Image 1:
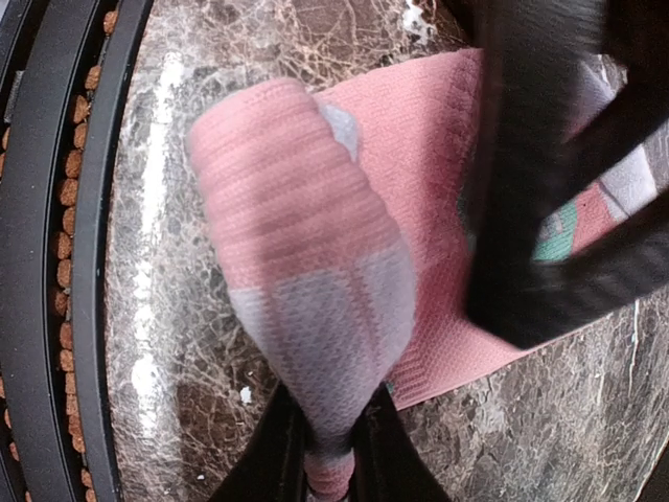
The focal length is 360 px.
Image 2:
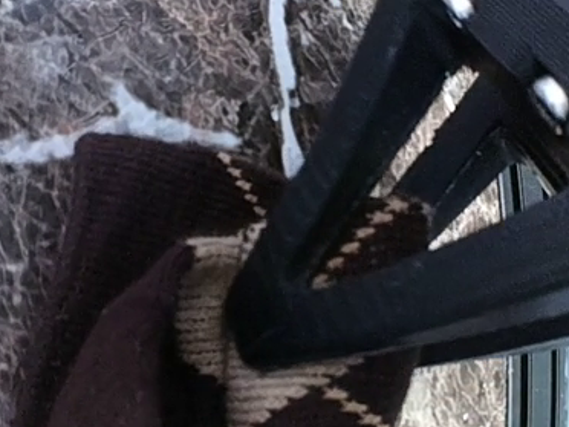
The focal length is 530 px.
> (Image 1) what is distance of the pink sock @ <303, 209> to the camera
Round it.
Roughly 0.05 metres
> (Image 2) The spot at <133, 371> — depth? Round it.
Roughly 0.07 metres
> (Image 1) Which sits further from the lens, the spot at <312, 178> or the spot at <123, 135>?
The spot at <123, 135>
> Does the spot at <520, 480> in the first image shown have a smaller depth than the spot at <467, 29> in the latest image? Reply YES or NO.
NO
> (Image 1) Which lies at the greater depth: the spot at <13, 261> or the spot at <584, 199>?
The spot at <584, 199>
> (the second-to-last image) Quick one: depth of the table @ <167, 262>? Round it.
Roughly 0.09 metres
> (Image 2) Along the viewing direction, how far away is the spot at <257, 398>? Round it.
Roughly 0.08 metres
